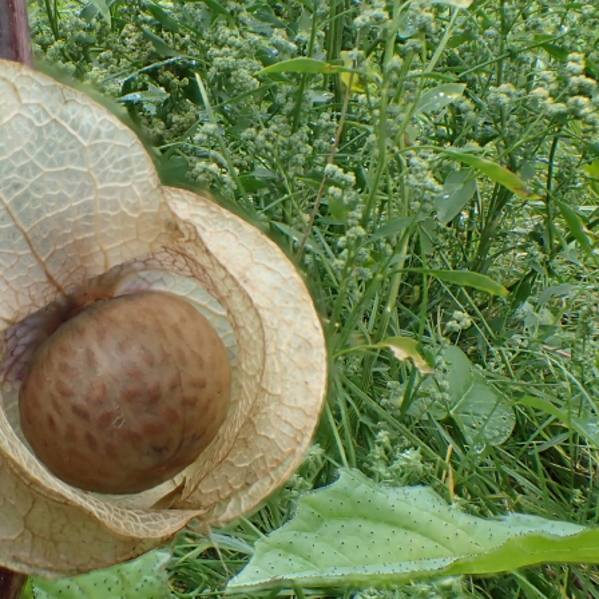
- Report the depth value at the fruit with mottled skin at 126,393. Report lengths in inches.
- 4.1 inches
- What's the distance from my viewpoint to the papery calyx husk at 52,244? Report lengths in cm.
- 10.6 centimeters
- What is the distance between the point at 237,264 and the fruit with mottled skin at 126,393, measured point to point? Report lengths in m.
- 0.015 meters
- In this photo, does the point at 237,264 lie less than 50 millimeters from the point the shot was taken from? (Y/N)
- N
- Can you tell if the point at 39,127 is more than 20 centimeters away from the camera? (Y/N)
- N
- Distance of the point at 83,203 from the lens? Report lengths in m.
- 0.105 meters
